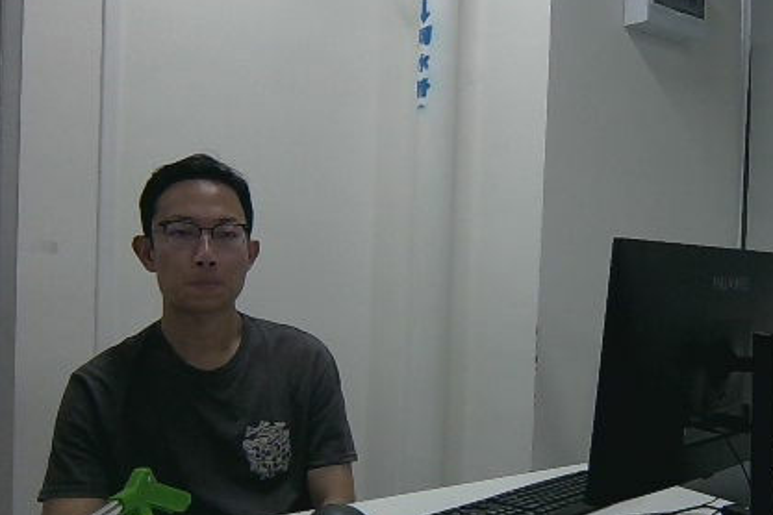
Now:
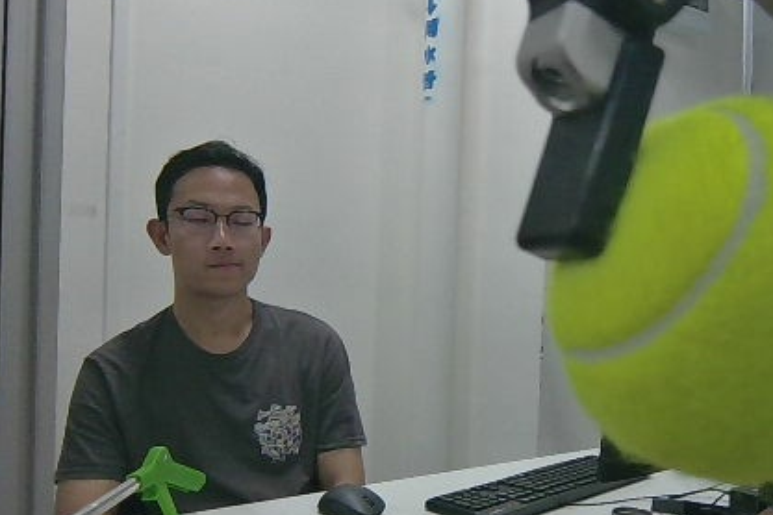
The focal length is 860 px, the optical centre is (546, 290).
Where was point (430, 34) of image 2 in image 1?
[424, 42]
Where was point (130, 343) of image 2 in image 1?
[117, 359]
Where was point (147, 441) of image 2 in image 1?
[130, 462]
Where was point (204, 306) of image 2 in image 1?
[191, 321]
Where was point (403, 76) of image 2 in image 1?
[396, 85]
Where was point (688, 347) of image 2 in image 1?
moved
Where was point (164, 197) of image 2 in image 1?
[148, 212]
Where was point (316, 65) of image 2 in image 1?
[309, 74]
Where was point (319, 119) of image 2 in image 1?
[313, 127]
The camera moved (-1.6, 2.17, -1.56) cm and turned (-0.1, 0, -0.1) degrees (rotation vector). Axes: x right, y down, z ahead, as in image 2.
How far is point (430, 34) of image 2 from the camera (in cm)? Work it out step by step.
Match in image 1: (424, 42)
Lens distortion: small
Corrected for the turn = (424, 42) rotated by (0.1, 0, 0.1) degrees = (424, 40)
Parallax in x = 424 - 430 = -6 px, too small to triangulate
Depth ≈ 259.9 cm
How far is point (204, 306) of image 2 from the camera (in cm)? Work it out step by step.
Match in image 1: (191, 321)
Lens distortion: small
Corrected for the turn = (191, 321) rotated by (0.1, 0, 0.1) degrees = (191, 319)
Parallax in x = 191 - 204 = -13 px
Pixels from centre = 191 - 546 = -355 px
Depth = (focal length * move right - pixels from centre * move ahead) / parallax = (860 * (-1.6) - (-355) * (-1.56)) / (-13) = (-1376 - 553.8) / (-13) = -1929.8 / (-13) = 148.4 cm
